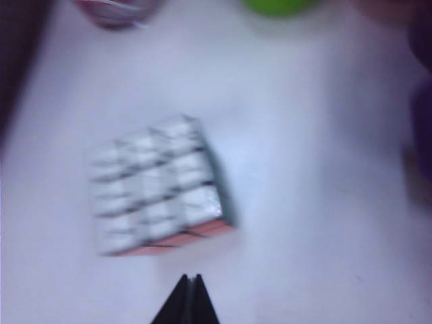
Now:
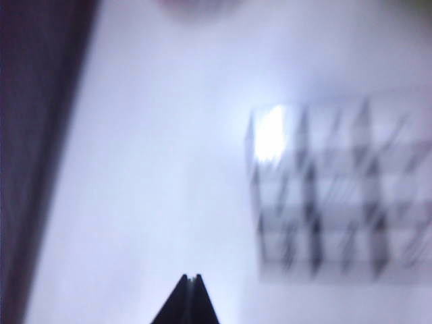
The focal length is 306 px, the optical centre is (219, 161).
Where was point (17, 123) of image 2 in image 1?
out of view
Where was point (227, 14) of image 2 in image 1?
[139, 29]
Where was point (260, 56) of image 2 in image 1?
[162, 54]
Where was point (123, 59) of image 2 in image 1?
[62, 63]
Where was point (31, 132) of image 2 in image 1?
out of view
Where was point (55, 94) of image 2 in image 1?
[5, 85]
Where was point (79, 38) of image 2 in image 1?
[29, 49]
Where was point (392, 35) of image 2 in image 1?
[247, 36]
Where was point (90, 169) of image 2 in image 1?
[28, 143]
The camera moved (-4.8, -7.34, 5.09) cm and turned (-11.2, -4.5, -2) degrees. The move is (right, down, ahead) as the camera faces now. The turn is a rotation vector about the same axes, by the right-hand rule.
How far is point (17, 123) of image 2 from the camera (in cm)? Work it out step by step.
In image 1: out of view, so can't triangulate
Depth ≈ 19.5 cm
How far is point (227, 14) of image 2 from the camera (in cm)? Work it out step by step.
In image 1: (139, 29)
Lens distortion: small
Without the rotation = (139, 29) rotated by (11.2, 4.5, 2) degrees = (163, -49)
Disparity in x = 163 − 227 = -64 px
Pixels from centre = 163 − 219 = -56 px
Depth = (focal length × move right − pixels from centre × move ahead) / disparity = (306 × (-4.8) − (-56) × 5.09) / (-64) = (-1468.8 − (-285.04)) / (-64) = -1183.76 / (-64) = 18.5 cm
